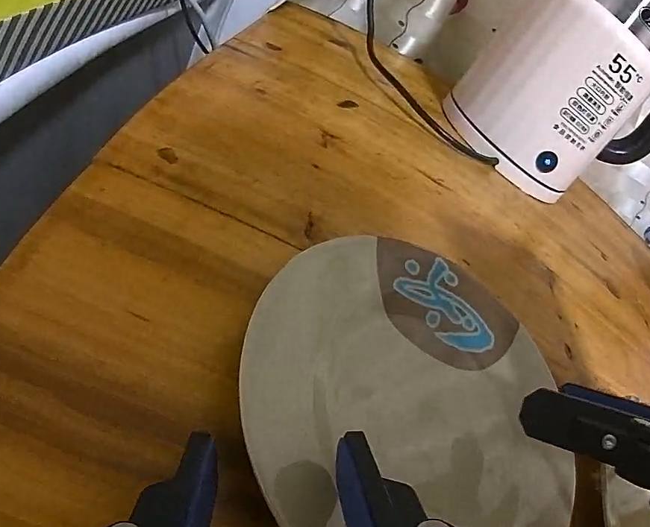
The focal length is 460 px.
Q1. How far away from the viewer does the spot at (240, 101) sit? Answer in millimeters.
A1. 252 mm

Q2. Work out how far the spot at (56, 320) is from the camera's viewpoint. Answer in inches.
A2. 4.9 in

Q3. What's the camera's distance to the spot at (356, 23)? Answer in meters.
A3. 0.499 m

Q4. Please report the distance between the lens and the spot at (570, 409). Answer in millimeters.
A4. 142 mm

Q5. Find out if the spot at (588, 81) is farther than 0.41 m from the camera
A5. No

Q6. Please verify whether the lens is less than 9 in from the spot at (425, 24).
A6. No

